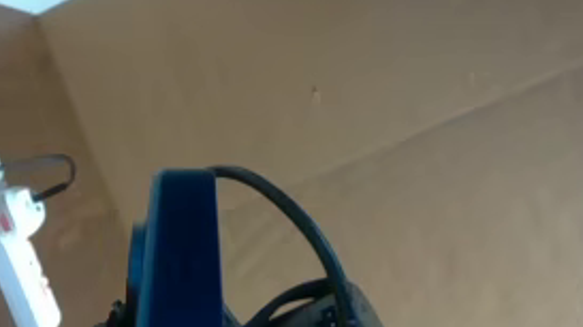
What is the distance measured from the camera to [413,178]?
1035 mm

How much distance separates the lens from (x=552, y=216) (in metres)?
1.02

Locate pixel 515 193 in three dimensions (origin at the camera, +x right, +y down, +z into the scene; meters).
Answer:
(0.301, 0.038, 1.026)

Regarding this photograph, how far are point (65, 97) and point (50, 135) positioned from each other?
0.15 m

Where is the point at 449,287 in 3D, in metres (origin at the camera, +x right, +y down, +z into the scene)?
(0.215, 0.172, 1.043)

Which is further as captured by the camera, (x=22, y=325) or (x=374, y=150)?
(x=374, y=150)

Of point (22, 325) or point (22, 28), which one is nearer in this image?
point (22, 325)

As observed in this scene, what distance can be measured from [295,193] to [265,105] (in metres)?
0.14

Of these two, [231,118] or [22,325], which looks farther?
[231,118]

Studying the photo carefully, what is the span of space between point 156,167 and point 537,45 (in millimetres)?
568

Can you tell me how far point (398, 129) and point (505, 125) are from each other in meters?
0.14

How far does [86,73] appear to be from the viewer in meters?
1.08

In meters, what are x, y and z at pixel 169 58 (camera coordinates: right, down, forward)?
(-0.190, -0.163, 1.055)

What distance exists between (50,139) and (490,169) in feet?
2.02

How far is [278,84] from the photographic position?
1039 millimetres

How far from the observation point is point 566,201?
102.1cm

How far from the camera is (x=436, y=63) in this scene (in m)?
1.02

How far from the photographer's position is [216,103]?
41.40 inches

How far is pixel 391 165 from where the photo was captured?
1.04 m

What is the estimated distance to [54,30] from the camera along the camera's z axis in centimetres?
107.7

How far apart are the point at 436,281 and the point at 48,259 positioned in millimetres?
549
